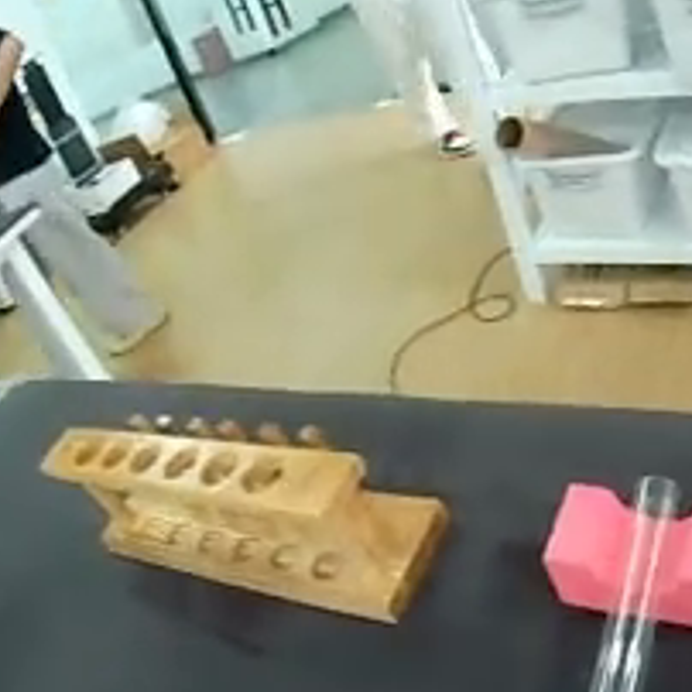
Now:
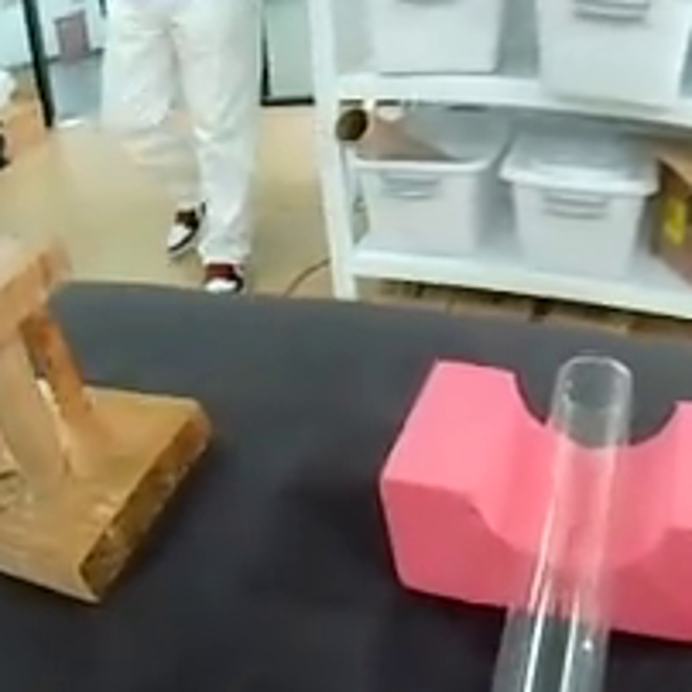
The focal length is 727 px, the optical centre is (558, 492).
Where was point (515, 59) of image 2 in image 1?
[646, 53]
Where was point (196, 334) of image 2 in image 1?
[423, 436]
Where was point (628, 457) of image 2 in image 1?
[674, 528]
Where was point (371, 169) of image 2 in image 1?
[536, 168]
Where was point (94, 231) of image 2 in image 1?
[281, 234]
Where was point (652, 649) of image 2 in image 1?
out of view
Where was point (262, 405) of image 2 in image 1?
[476, 491]
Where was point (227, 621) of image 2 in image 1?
[472, 629]
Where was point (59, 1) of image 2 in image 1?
[191, 24]
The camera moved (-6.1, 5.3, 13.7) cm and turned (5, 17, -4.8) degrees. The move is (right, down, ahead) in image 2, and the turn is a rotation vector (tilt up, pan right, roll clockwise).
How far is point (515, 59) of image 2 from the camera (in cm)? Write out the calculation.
Match in image 1: (646, 53)
Lens distortion: too large to triangulate
Depth by eye ~ 124.6 cm
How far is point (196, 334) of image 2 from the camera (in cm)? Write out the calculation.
Match in image 1: (423, 436)
Lens distortion: too large to triangulate
Depth by eye ~ 24.9 cm
